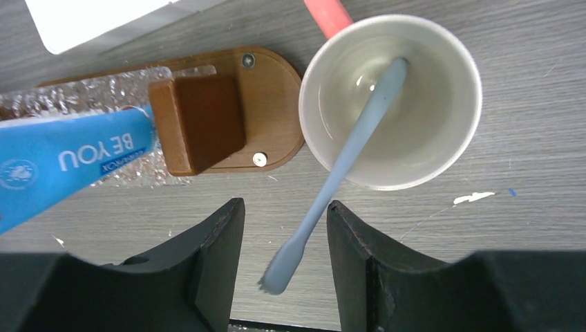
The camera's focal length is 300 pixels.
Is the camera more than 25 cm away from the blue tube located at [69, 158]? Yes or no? no
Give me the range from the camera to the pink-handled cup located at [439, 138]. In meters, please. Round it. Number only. 0.15
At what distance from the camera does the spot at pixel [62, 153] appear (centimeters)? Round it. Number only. 14
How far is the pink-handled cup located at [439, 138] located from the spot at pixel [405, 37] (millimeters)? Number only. 54
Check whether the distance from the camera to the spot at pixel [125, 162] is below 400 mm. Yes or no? yes
